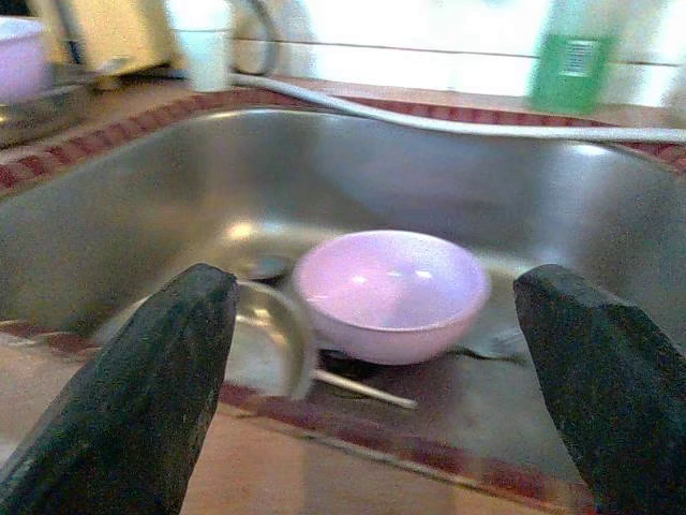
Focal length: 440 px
the surface at <363, 226> rearward offset from the surface at <539, 308>	358 mm
range the surface at <210, 164> to the small bowl @ <390, 289>	214 mm
less depth (the surface at <394, 421> vs the small bowl @ <390, 289>)	the surface at <394, 421>
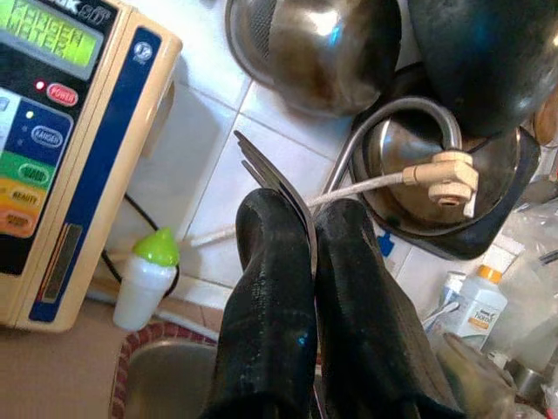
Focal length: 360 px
the surface at <367, 158> rearward offset from the surface at <18, 269>	260 mm
range the surface at <79, 206> to the surface at <18, 269>	65 mm
less depth (the surface at <459, 147> vs the surface at <85, 399>)	the surface at <85, 399>
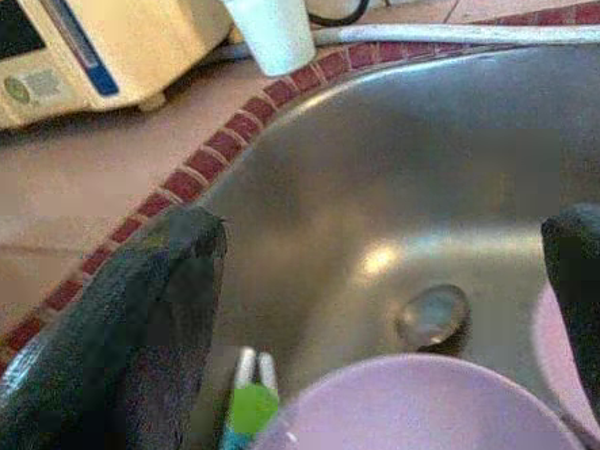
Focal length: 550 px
the surface at <102, 22> rearward offset from the surface at <266, 439>	57 mm
range the surface at <182, 389> to the surface at <294, 187>	257 mm
less depth (the surface at <470, 380> vs the surface at <392, 195>)	the surface at <470, 380>
